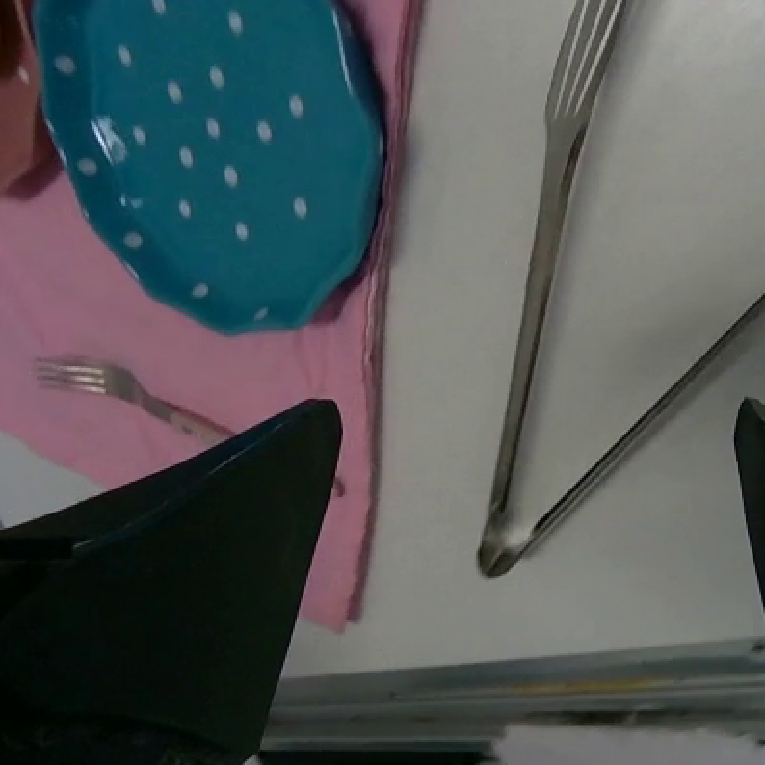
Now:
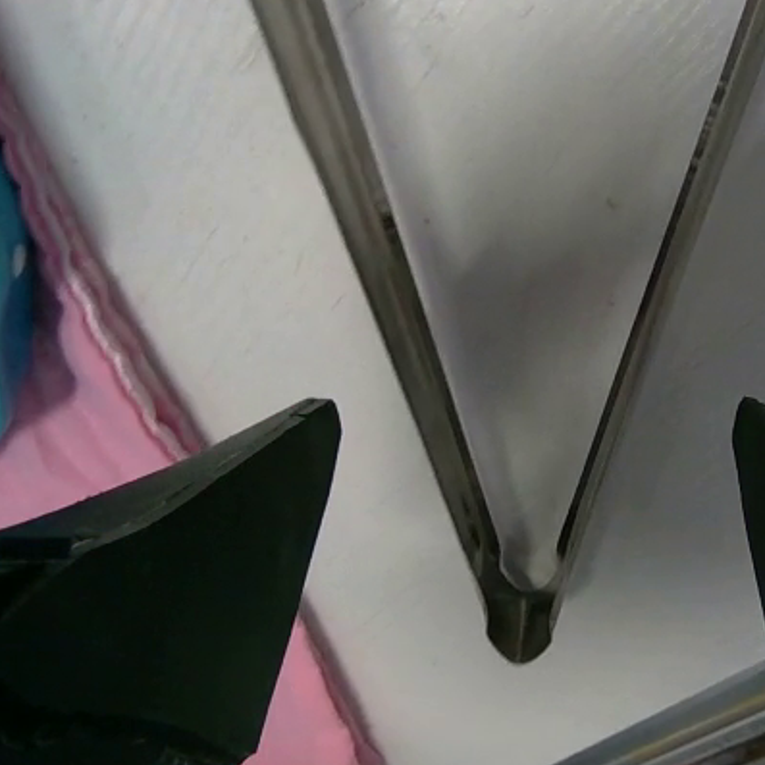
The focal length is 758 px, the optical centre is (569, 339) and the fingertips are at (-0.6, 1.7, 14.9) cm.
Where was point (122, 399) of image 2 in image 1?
[360, 339]
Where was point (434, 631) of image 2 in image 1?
[444, 540]
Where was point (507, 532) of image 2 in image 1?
[514, 504]
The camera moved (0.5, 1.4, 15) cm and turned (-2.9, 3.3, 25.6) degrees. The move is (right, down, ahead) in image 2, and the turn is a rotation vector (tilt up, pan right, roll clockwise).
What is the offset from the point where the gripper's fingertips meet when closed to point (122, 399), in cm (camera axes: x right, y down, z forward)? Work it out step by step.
Match in image 1: (360, 339)
Lens distortion: small
With the camera's turn undone = (360, 339) rotated by (2.9, -3.3, -25.6) degrees = (327, 403)
Shift in x = 327 - 122 = 205 px
Pixels from centre = 327 - 569 = -242 px
Depth = (focal length * move right - pixels from centre * move ahead) / shift = (758 * 0.5 - (-242) * 15) / 205 = (379 - (-3630)) / 205 = 4009 / 205 = 19.6 cm
Right of the camera = (x - centre x) * depth / focal length = (122 - 569) * 19.6 / 758 = -11.6 cm
Down from the camera = (y - centre y) * depth / focal length = (399 - 339) * 19.6 / 758 = 1.6 cm
From the fingertips = (right, down, depth) - fingertips = (-11.6, 1.6, 19.6) - (-0.6, 1.7, 14.9) = (-11.0, -0.1, 4.7) cm
Between the fingers? no
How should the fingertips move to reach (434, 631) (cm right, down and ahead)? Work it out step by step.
Match in image 1: (444, 540)
Lens distortion: small
With the camera's turn undone = (444, 540) rotated by (2.9, -3.3, -25.6) degrees = (493, 545)
Shift in y = 545 - 631 = -86 px
Pixels from centre = 545 - 339 = 206 px
Depth = (focal length * move down - pixels from centre * move ahead) / shift = (758 * 1.4 - 206 * 15) / (-86) = (1061.2 - 3090) / (-86) = -2028.8 / (-86) = 23.6 cm
Right of the camera = (x - centre x) * depth / focal length = (434 - 569) * 23.6 / 758 = -4.2 cm
Down from the camera = (y - centre y) * depth / focal length = (631 - 339) * 23.6 / 758 = 9.1 cm
From the fingertips = (right, down, depth) - fingertips = (-4.2, 9.1, 23.6) - (-0.6, 1.7, 14.9) = (-3.6, 7.4, 8.7) cm
Between the fingers? no
